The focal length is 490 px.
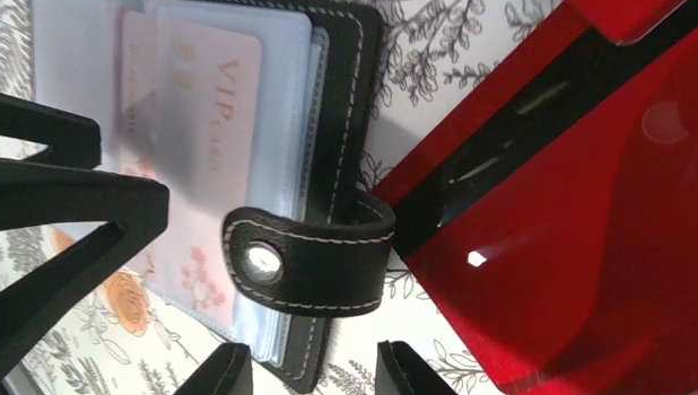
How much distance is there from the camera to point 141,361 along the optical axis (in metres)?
0.195

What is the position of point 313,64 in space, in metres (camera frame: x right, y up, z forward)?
(-0.008, 0.030, 0.111)

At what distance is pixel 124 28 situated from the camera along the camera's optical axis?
143mm

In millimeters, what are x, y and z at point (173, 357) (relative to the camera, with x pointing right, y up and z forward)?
(-68, -61, 181)

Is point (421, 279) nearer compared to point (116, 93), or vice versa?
point (421, 279)

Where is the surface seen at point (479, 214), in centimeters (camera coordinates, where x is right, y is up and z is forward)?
(2.6, -0.4, 10.2)

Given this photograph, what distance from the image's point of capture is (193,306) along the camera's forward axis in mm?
150

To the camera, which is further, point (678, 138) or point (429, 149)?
point (429, 149)

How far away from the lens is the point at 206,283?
14.4cm

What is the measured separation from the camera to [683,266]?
84 millimetres

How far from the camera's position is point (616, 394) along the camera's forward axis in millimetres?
94

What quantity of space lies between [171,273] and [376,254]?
83 mm

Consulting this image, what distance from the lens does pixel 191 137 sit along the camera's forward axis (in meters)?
0.135

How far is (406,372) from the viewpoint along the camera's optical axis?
7.8cm

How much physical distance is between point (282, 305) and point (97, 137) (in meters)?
0.096

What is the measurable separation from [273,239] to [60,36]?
13.4 centimetres

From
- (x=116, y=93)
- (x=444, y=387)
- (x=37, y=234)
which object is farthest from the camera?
(x=37, y=234)

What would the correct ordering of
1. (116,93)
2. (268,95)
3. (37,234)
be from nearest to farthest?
1. (268,95)
2. (116,93)
3. (37,234)

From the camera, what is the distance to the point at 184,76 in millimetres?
132

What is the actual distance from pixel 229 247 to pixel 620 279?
0.074m

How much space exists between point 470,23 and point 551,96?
0.022 m

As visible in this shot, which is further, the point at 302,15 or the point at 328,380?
the point at 328,380
